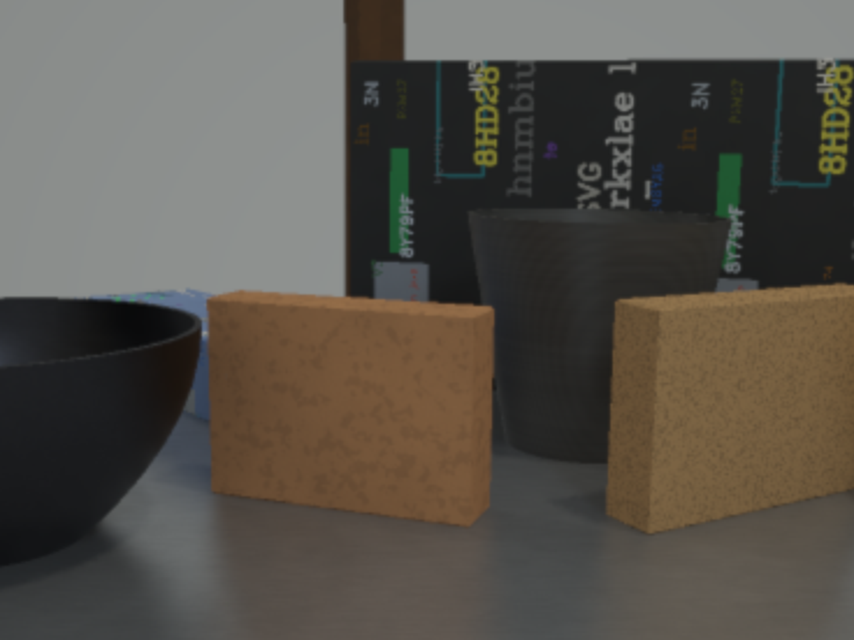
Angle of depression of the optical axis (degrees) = 9°
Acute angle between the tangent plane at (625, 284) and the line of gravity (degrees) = 10°
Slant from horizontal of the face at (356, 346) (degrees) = 90°
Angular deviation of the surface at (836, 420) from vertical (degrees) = 0°
